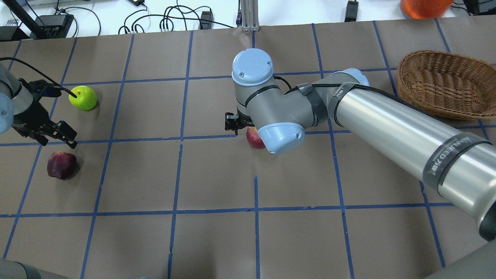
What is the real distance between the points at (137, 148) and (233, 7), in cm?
77.5
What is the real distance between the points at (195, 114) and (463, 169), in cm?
77.5
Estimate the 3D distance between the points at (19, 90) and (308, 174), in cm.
75.8
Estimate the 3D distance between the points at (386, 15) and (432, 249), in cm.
94.6
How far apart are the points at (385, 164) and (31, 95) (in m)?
0.965
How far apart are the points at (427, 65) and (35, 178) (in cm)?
135.1
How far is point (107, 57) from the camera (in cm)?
105.9
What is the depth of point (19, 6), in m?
1.146
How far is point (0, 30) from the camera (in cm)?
117.3
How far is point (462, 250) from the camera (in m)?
0.717
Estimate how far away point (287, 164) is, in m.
0.835
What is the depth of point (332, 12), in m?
1.200
